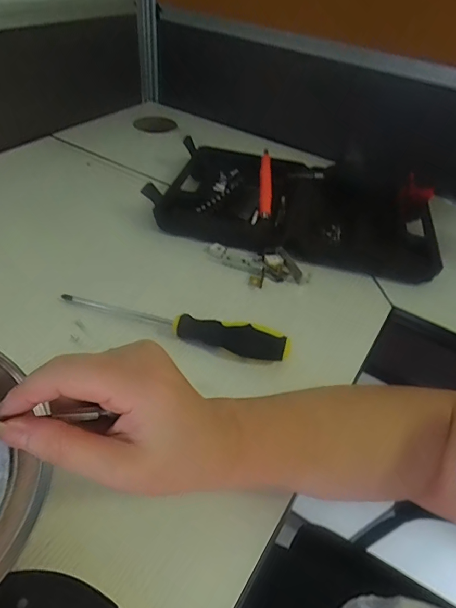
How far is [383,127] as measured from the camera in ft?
2.038

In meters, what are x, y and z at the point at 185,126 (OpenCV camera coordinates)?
(-0.078, -0.328, 0.764)

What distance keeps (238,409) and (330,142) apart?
0.563 m

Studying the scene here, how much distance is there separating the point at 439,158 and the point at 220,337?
49.9 cm

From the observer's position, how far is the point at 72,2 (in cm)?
75.3

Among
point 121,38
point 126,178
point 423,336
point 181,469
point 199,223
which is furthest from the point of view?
point 121,38

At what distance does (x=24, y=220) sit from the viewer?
0.549 meters

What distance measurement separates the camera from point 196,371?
0.377 m

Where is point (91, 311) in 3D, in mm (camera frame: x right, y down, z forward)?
(-134, 7, 405)

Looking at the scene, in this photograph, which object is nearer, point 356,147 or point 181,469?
point 181,469

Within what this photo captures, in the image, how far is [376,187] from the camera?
1.899ft

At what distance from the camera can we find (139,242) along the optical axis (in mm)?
504

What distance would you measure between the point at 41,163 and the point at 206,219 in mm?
286

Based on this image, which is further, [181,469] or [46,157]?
[46,157]

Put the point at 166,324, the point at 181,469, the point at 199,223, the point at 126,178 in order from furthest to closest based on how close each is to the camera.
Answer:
the point at 126,178 → the point at 199,223 → the point at 166,324 → the point at 181,469

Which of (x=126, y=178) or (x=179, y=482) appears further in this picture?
(x=126, y=178)

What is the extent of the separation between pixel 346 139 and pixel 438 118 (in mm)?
128

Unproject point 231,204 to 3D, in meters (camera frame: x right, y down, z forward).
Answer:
(0.005, -0.129, 0.533)

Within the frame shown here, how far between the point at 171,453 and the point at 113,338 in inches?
8.90

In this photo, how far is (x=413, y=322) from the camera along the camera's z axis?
44.0 cm

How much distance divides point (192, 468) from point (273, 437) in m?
0.059

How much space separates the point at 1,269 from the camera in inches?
20.60

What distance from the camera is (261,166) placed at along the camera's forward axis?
61.2 centimetres
